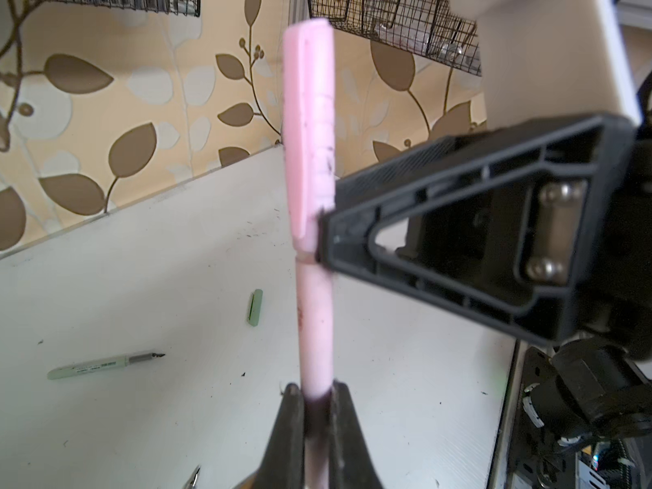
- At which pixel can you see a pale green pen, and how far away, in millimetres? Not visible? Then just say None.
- (x=96, y=366), 326 mm
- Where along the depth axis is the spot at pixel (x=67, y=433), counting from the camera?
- Roughly 282 mm.
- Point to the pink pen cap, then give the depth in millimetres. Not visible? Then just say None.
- (x=308, y=126), 73 mm
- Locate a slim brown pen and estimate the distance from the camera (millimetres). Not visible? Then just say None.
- None
